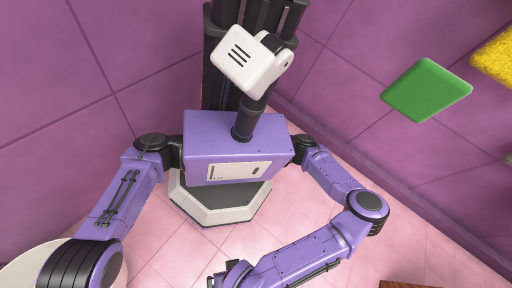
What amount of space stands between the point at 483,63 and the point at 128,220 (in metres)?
1.188

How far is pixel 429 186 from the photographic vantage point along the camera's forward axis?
4.228 feet

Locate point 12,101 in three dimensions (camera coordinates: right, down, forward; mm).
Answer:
(-513, -90, 393)

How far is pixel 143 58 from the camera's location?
58.2 cm

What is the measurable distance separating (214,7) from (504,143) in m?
1.451

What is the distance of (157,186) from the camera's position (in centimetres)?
98.5

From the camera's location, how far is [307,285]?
94.2cm

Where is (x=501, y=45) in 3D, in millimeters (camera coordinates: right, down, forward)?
(807, -324, 614)

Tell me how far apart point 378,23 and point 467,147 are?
83.4cm

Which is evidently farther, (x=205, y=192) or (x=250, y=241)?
(x=250, y=241)

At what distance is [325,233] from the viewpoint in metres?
0.414

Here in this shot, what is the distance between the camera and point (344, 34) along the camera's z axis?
1.013 metres

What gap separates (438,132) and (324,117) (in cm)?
64.0

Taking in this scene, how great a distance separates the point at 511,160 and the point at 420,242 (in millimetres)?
759

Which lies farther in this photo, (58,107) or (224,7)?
(58,107)

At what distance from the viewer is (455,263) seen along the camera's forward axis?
1241mm

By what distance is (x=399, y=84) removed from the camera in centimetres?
78.4

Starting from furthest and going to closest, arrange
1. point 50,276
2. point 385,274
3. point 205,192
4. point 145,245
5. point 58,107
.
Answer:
point 385,274, point 145,245, point 205,192, point 58,107, point 50,276

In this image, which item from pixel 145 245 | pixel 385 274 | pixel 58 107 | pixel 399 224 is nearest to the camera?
pixel 58 107

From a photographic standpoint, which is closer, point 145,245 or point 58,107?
point 58,107

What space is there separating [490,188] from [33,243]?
87.57 inches

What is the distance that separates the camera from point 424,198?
136.9cm

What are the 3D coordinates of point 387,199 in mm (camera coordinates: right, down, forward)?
(956, 404, 1357)
